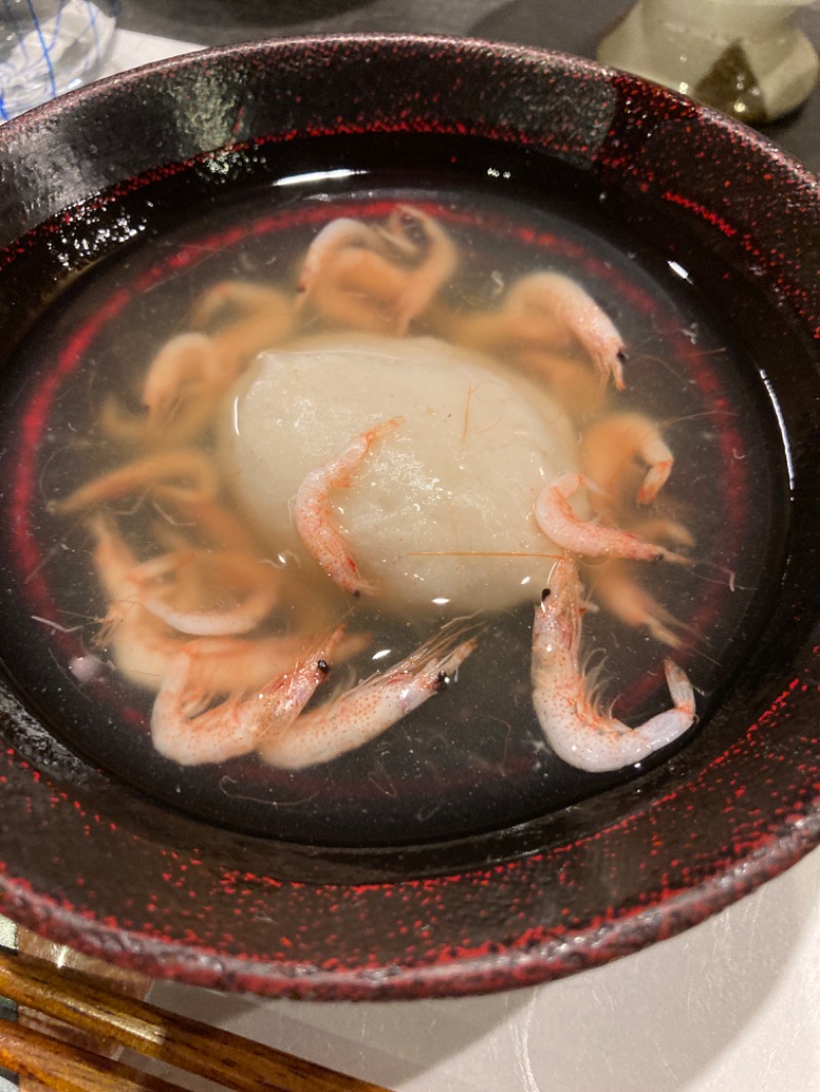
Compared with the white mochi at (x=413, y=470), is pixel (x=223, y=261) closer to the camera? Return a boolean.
False
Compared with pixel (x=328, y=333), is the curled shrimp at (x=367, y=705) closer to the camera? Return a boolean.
True
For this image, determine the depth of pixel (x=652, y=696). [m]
Around 0.156 m.
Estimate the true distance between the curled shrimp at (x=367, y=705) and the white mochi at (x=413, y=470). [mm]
Around 39 mm.
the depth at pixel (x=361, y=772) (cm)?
Around 15.1 cm.
